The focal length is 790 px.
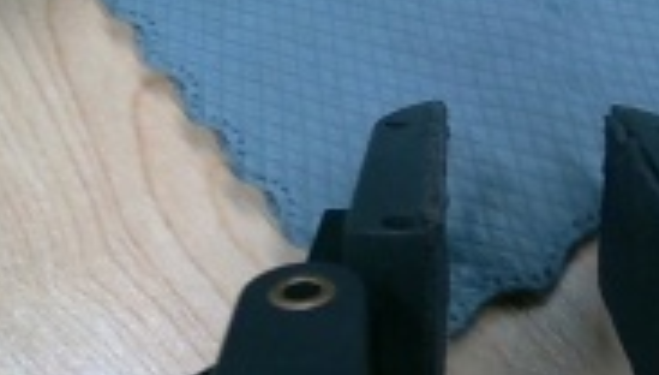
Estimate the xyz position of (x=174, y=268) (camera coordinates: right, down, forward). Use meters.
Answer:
(-0.022, 0.012, 0.120)

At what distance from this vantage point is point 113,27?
0.140m

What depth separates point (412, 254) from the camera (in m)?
0.069

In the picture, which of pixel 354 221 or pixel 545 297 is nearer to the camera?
pixel 354 221

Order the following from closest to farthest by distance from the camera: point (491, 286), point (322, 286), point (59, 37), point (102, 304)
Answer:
point (322, 286) < point (491, 286) < point (102, 304) < point (59, 37)

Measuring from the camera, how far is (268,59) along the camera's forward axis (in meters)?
0.120

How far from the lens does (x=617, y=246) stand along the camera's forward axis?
3.24 inches

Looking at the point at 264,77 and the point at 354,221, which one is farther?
the point at 264,77

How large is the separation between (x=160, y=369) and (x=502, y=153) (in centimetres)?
5.5

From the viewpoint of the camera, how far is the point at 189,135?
0.413ft

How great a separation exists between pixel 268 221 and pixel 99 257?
2.7cm

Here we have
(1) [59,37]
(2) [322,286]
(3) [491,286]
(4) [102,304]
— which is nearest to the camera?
(2) [322,286]

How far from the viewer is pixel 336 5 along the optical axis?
12.4 cm

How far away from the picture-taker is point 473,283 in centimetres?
9.9

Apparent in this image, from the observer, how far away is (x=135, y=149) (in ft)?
0.429

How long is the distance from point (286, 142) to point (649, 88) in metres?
0.051

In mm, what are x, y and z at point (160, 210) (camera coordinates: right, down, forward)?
(-25, 3, 125)

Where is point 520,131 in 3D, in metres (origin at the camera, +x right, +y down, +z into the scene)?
(0.026, -0.008, 0.103)

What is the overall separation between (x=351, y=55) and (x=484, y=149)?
0.088 ft

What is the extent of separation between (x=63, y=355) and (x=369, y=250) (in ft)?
0.210

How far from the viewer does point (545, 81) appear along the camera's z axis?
0.107 metres

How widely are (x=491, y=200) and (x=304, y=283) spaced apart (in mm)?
38

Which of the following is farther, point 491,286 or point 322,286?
point 491,286
